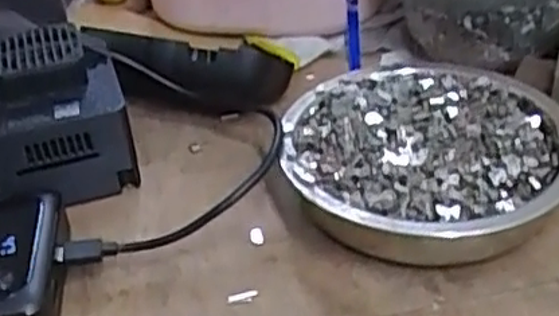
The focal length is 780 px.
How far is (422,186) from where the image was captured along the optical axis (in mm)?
311

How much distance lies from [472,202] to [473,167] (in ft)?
0.056

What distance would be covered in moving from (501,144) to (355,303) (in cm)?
9.7

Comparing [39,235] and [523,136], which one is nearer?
[39,235]

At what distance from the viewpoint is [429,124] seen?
0.338 metres

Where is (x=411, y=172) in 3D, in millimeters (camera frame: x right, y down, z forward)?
(53, 6, 315)

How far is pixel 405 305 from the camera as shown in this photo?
291 mm

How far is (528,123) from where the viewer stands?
34.0cm

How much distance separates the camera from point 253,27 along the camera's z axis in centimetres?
44.4

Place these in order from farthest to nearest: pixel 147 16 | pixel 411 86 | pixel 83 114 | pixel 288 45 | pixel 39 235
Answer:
pixel 147 16
pixel 288 45
pixel 411 86
pixel 83 114
pixel 39 235

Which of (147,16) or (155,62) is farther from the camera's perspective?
(147,16)

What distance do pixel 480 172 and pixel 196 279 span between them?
0.402ft

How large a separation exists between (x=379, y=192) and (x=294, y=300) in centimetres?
5.5

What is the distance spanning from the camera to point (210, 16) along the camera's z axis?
448mm

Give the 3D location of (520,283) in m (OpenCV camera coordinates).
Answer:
(0.091, 0.047, 0.297)

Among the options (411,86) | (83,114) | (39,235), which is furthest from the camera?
(411,86)

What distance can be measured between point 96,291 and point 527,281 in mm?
166

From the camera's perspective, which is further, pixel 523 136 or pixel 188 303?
pixel 523 136

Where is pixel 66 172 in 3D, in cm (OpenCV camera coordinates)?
(-9.2, 0.6, 33.5)

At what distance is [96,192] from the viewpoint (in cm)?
34.8

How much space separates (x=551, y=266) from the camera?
11.86 inches

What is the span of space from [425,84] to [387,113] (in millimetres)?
28

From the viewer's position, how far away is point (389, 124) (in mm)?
339
